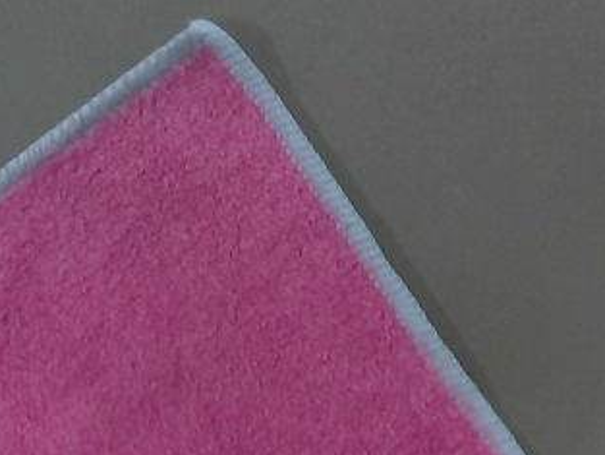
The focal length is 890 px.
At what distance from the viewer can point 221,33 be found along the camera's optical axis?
0.231 m

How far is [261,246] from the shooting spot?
0.789 feet

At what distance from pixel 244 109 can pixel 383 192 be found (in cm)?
4.3

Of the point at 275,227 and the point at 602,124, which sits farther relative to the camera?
the point at 275,227

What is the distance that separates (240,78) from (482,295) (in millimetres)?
85

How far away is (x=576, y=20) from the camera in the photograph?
8.40 inches

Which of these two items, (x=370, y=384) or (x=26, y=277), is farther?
(x=26, y=277)

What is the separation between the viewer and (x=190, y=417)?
253 mm

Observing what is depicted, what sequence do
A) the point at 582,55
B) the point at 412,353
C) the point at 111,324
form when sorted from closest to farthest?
the point at 582,55
the point at 412,353
the point at 111,324

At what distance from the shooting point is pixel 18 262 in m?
0.259

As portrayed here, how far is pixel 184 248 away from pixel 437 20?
92 mm

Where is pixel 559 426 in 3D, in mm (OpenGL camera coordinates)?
(66, -51, -231)

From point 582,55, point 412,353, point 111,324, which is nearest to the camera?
point 582,55

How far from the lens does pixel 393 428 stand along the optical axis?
23.9 centimetres

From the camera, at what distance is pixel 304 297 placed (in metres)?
0.240

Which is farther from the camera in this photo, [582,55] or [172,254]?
[172,254]

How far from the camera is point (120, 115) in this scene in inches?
9.67

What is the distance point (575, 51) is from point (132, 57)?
0.385 feet

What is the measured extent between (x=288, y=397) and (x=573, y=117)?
10.5 cm

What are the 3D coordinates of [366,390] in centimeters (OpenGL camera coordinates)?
(1.7, -4.3, -24.0)

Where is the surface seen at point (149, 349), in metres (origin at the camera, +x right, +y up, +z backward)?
(-0.042, -0.034, -0.254)

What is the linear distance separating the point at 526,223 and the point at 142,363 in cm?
11.3

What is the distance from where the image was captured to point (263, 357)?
0.806ft
